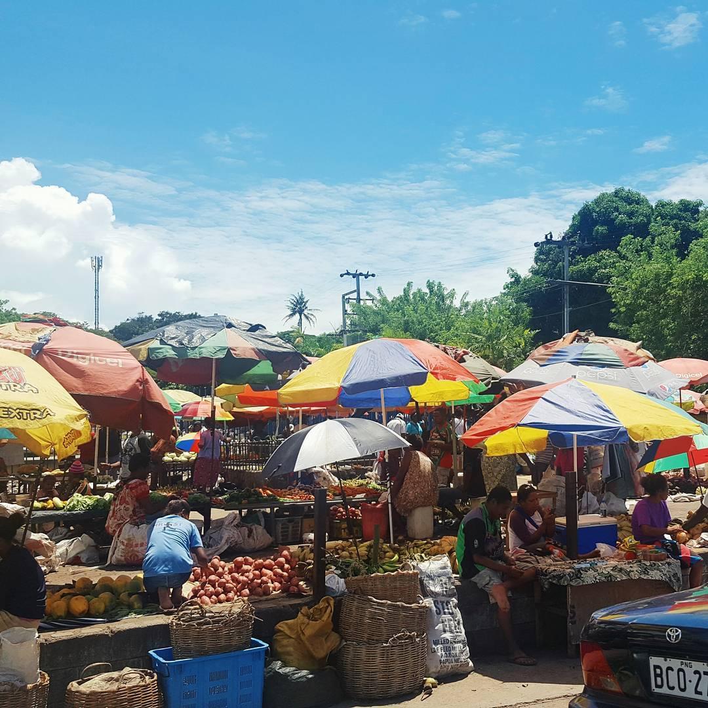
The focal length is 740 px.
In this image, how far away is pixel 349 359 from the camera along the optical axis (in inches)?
361

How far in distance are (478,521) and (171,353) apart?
491 cm

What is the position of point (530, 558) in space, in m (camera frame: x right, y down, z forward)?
(1.84, 2.13, 7.74)

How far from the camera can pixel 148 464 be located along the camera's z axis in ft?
31.2

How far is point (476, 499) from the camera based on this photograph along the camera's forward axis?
11.9 metres

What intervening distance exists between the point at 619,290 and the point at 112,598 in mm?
30808

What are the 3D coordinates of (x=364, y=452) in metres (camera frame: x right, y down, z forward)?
(0.10, 0.97, 7.34)

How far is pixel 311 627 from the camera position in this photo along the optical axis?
20.7 ft

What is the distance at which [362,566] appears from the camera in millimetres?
6965

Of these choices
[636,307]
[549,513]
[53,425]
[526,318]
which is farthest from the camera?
[526,318]

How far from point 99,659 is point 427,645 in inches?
111

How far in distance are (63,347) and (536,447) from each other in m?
5.75

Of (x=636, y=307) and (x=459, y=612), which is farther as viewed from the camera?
(x=636, y=307)

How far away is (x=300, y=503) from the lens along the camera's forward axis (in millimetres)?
10711

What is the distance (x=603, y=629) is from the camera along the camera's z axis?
12.4 ft

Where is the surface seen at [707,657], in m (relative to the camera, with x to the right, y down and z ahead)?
(1.56, 1.34, 3.27)

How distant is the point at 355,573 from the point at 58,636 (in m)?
2.55

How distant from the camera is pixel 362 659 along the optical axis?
20.9 feet

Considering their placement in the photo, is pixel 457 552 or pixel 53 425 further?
pixel 457 552

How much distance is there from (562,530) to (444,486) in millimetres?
4780

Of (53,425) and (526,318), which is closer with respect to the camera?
(53,425)

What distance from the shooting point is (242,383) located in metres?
11.2

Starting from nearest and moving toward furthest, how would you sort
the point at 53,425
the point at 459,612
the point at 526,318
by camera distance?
the point at 53,425
the point at 459,612
the point at 526,318
